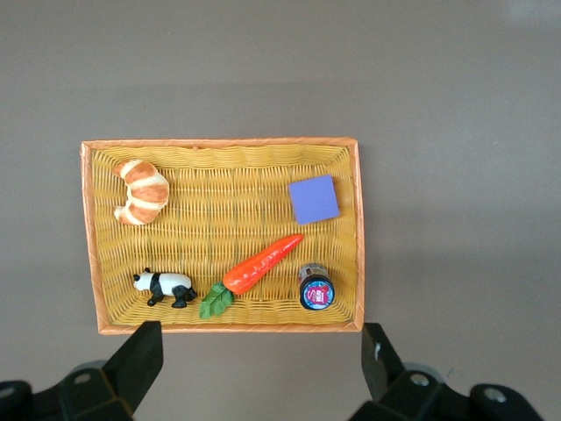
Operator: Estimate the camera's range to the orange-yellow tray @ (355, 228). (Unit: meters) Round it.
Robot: Maybe 0.49 meters.
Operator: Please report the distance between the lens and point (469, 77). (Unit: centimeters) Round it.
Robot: 54 centimeters.
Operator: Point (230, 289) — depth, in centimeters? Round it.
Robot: 53 centimeters, roughly.
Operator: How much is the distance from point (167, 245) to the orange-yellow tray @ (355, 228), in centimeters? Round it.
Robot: Estimated: 30 centimeters.
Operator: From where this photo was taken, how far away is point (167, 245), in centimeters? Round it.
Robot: The depth is 55 centimeters.
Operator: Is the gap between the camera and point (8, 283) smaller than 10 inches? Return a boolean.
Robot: False
